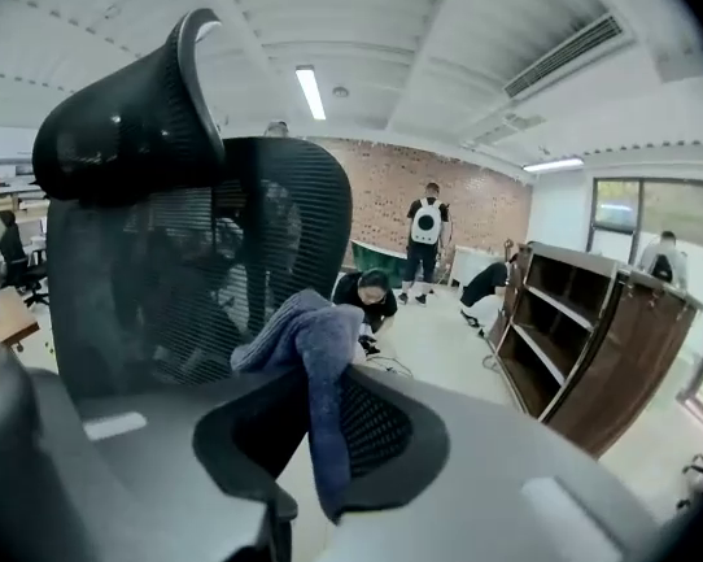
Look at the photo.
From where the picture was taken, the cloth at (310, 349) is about nine centimetres away.
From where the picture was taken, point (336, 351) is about nine centimetres away.
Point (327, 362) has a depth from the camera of nine centimetres.
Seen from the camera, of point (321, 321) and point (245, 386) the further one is point (321, 321).
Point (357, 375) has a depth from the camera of nine centimetres.
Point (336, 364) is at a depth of nine centimetres.
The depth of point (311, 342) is nine centimetres.
